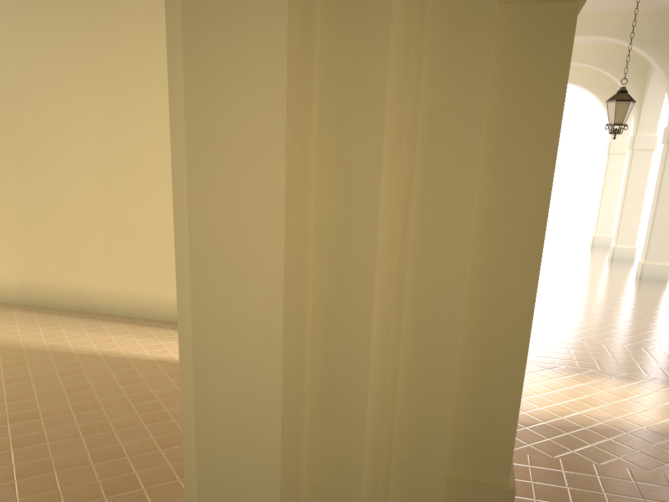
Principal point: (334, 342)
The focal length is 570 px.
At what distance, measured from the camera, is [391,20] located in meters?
1.96

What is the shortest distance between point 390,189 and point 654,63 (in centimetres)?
1614

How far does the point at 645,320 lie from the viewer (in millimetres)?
11157

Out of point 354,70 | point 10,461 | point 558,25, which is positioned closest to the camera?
point 354,70

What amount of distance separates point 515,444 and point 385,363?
3515mm

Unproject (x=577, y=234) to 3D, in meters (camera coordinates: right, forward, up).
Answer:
(11.61, 27.36, 5.13)

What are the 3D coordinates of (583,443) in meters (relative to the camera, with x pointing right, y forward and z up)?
(2.55, 5.88, -1.04)

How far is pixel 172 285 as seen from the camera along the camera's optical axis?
9.49 metres

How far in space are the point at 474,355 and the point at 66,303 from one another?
8.38m

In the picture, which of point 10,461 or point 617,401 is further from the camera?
point 617,401

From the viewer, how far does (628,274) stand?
1658 cm

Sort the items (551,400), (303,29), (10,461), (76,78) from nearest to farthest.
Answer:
(303,29), (10,461), (551,400), (76,78)

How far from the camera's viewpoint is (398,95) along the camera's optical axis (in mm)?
2296

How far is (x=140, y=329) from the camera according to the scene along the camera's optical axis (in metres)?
9.14

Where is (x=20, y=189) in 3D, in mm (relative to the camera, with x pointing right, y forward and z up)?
(-5321, 9698, 2583)

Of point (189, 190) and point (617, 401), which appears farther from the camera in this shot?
point (617, 401)

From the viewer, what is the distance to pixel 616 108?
10.1 meters

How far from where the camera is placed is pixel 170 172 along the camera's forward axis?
895 centimetres

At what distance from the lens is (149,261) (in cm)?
947

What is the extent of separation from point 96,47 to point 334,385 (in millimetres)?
8637

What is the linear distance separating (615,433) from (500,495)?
265cm

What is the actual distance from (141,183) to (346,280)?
7.88 m

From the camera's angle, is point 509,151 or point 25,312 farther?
point 25,312
